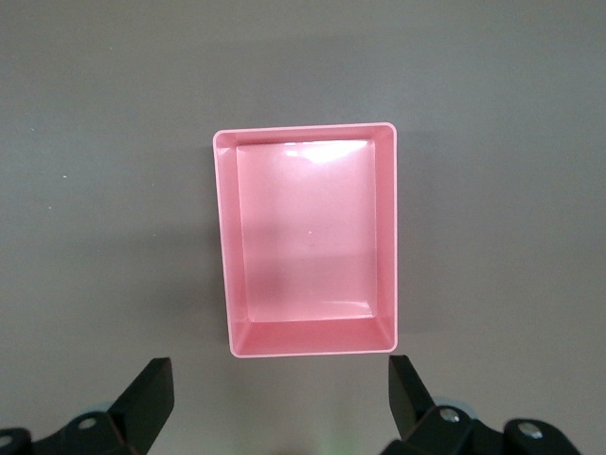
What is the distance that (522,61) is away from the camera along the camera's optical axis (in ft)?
1.791

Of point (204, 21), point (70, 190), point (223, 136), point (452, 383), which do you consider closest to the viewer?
point (223, 136)

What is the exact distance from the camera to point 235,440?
67.1cm

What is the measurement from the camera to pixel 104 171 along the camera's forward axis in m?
0.586

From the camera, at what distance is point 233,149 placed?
1.850 feet

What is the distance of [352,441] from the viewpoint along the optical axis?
0.665 m

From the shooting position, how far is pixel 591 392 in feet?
2.116

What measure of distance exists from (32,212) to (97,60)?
27.0 cm

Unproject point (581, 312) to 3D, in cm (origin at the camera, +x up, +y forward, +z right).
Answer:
(-14.2, 61.8, 47.1)

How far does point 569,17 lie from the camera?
1.752 ft

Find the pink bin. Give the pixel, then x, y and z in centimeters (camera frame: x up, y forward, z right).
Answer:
[308,242], at (-2.2, 60.5, 0.5)

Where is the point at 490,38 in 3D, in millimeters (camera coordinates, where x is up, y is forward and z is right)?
(284, 541, 275)

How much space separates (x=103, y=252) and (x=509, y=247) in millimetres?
675

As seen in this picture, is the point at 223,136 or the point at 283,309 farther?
the point at 283,309

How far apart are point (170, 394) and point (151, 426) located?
2.3 centimetres

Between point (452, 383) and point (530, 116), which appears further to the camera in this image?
point (452, 383)

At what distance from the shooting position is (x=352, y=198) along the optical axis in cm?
59.0

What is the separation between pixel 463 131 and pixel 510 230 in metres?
0.181
